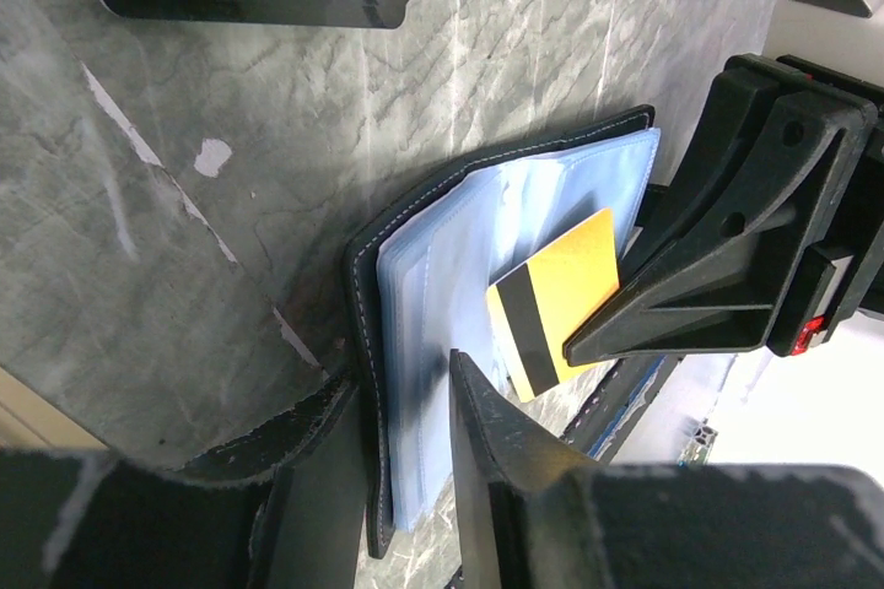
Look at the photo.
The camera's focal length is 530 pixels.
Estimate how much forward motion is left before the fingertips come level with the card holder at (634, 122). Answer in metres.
The remaining forward travel before the fingers are even with the card holder at (634, 122) is 0.098 m.
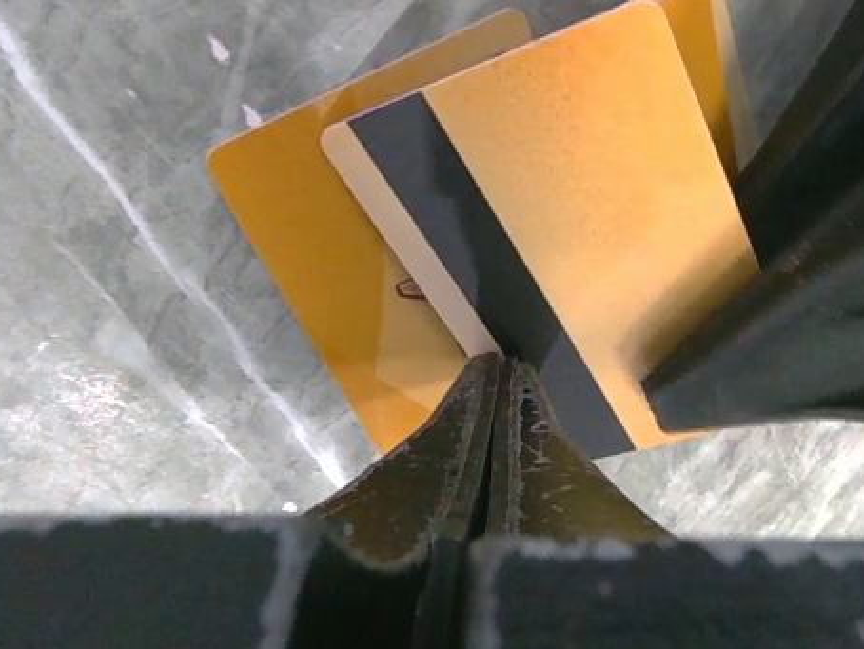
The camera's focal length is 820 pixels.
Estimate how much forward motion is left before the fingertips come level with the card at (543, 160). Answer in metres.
The remaining forward travel before the fingers are even with the card at (543, 160) is 0.009 m.
